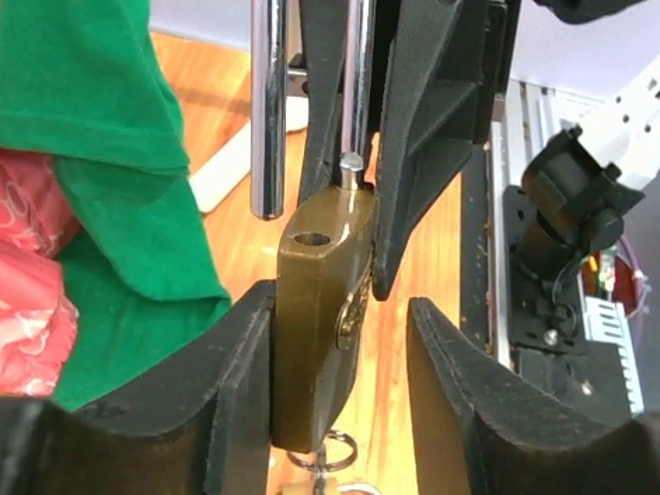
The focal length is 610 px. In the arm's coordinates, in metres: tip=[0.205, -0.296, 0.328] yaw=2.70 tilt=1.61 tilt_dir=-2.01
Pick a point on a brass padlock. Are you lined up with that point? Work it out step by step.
Brass padlock: pixel (322, 261)
Going straight down, the gripper lands at: (349, 304)
Gap right in the image ~ -0.010 m
Gap up in the image ~ -0.016 m, ignoring height (the point only appears above the landing spot because of the viewpoint)
Image right, in the arm's axes = (cos(yaw), sin(yaw)) = (cos(2.70), sin(2.70)) = (-0.904, 0.427)
Image up, in the arm's axes = (-sin(yaw), cos(yaw)) = (-0.427, -0.904)
Move = gap right * image right + gap up * image up = -0.010 * (-0.904, 0.427) + (-0.016) * (-0.427, -0.904) = (0.016, 0.010) m
Target = tip + move = (0.205, -0.296) + (0.016, 0.010) = (0.221, -0.286) m
Length of the move = sqrt(0.016**2 + 0.010**2) = 0.019 m
Lined up (within 0.02 m)? 0.019 < 0.02, so yes
